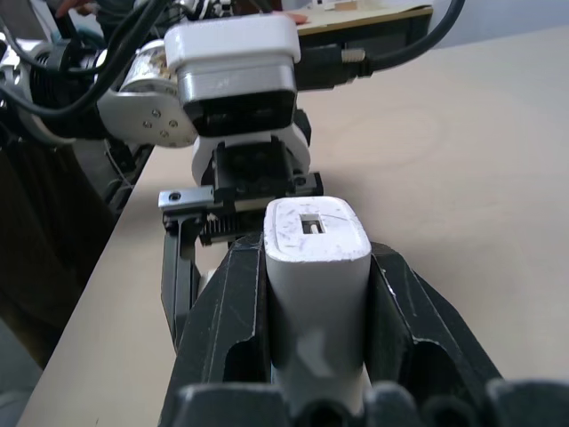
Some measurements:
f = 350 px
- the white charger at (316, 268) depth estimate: 6.8 cm
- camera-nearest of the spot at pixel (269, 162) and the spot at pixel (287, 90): the spot at pixel (287, 90)
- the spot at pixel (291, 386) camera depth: 7.6 cm
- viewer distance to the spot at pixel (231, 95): 11.3 cm
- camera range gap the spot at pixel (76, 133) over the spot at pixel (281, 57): 13.6 cm
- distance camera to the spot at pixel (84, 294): 21.0 cm
